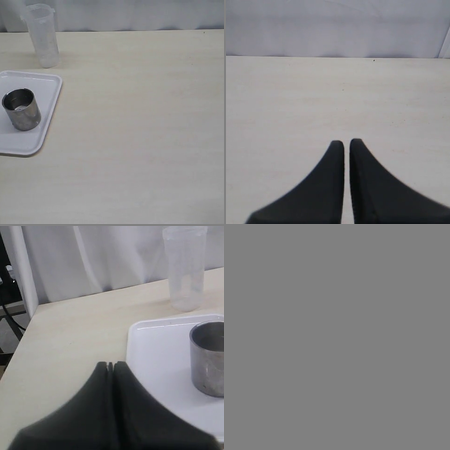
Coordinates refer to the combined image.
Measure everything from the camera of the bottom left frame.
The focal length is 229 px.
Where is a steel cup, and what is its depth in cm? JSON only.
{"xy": [219, 358], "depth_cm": 27.5}
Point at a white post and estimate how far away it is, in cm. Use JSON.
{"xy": [20, 267], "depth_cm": 59.6}
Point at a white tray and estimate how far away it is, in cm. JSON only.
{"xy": [157, 351], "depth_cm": 40.9}
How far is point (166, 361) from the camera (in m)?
0.384
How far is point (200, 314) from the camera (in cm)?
48.5
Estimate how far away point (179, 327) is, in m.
0.454
